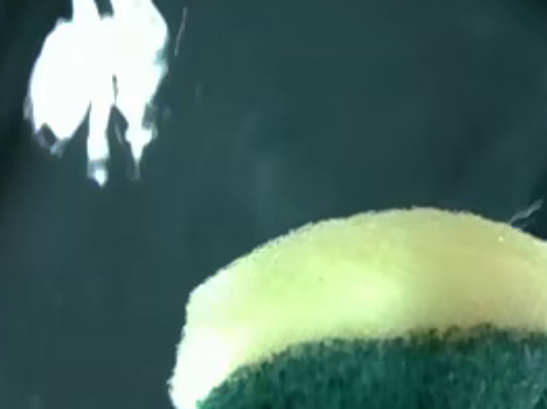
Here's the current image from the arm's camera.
- Find the distance between the point at 439,40 and the camera.
- roughly 24.2 centimetres
- Tell me: the point at 444,351 or the point at 387,42, which is nearer the camera?
- the point at 444,351
- How far back from the lens is the point at 84,260?
- roughly 24.9 centimetres
- How far is the point at 161,297 from where the picture was taken?
- roughly 25.0 centimetres
- Camera distance of the point at 429,129?
- roughly 24.4 centimetres
